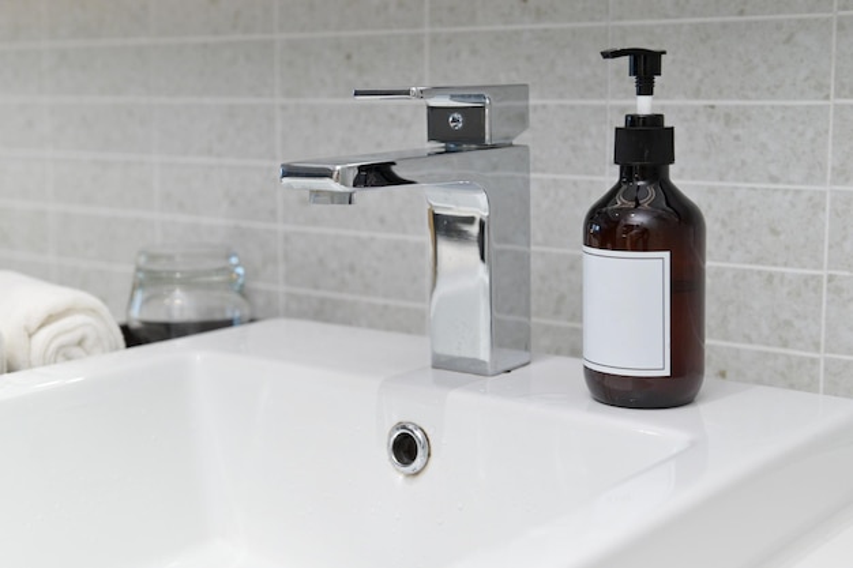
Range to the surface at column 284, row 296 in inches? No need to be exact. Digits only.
53
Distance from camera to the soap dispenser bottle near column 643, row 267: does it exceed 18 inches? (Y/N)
Y.
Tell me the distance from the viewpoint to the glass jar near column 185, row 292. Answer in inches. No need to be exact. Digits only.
51
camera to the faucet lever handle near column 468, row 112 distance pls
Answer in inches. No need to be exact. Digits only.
43
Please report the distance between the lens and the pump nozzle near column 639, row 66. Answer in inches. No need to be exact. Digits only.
40
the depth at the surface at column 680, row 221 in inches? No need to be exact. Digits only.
40
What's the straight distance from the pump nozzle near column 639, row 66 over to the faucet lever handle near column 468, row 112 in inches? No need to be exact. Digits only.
5
